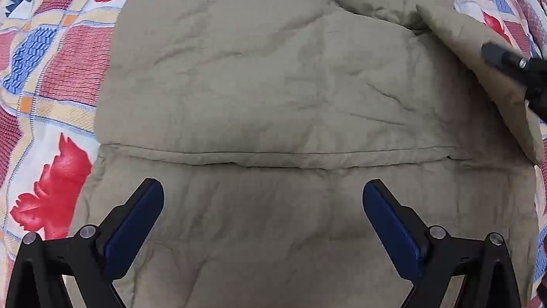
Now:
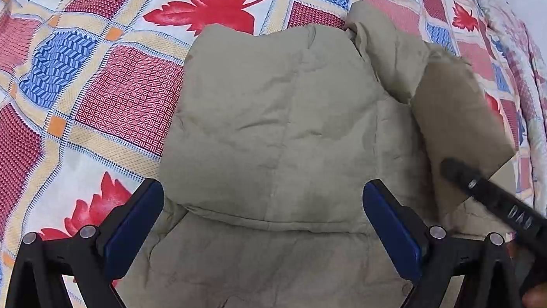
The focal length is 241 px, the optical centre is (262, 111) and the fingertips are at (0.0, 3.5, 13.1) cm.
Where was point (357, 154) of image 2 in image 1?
[290, 69]
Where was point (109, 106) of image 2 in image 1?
[64, 77]
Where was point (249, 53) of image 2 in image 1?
out of view
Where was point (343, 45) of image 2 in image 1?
out of view
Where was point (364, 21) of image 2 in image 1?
out of view
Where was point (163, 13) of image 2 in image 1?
out of view
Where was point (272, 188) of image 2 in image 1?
[185, 116]
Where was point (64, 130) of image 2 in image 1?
[32, 106]
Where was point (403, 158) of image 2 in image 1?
[365, 71]
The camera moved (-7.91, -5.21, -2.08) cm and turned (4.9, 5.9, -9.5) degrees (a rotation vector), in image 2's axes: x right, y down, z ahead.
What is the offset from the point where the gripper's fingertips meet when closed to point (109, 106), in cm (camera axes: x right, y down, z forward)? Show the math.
Same point in image 1: (64, 77)
Lens distortion: too large to triangulate
Depth ≈ 19.2 cm
Right of the camera ≈ -14.2 cm
Down from the camera ≈ -0.5 cm
Offset = (right, down, depth) - fingertips = (-14.2, -0.5, 19.2) - (0.0, 3.5, 13.1) = (-14.2, -4.0, 6.1) cm
Would closing now pinch that exact spot? no
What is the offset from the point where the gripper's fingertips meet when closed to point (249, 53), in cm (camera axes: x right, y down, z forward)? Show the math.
Same point in image 1: out of view, so can't triangulate
Depth ≈ 21.8 cm
Right of the camera ≈ -1.2 cm
Down from the camera ≈ -5.4 cm
Offset = (right, down, depth) - fingertips = (-1.2, -5.4, 21.8) - (0.0, 3.5, 13.1) = (-1.2, -8.9, 8.7) cm
Would closing now pinch that exact spot? no
